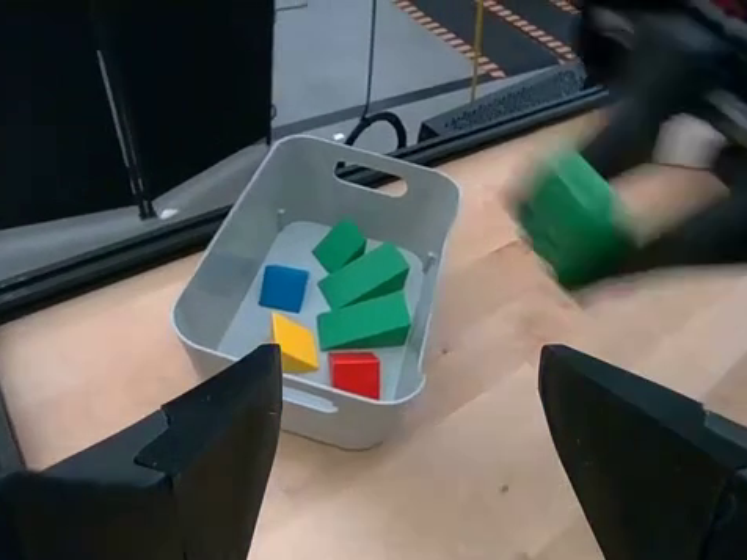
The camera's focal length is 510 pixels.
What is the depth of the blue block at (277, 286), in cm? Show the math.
Physical size ≈ 3.1 cm
Opposite edges: (263, 284), (304, 292)
Apparent size = sqrt((304 - 263)^2 + (292 - 284)^2) = 42 px
Distance from the camera = focal length * physical size / apparent size = 510 * 3.1 / 42 = 37.6 cm
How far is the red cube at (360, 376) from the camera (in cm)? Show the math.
Physical size ≈ 3.1 cm
Opposite edges: (331, 376), (378, 376)
Apparent size = 378 - 331 = 47 px
Distance from the camera = focal length * physical size / apparent size = 510 * 3.1 / 47 = 33.6 cm
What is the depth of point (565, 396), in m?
0.093
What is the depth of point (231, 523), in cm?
7.9
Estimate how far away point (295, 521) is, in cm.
28.6
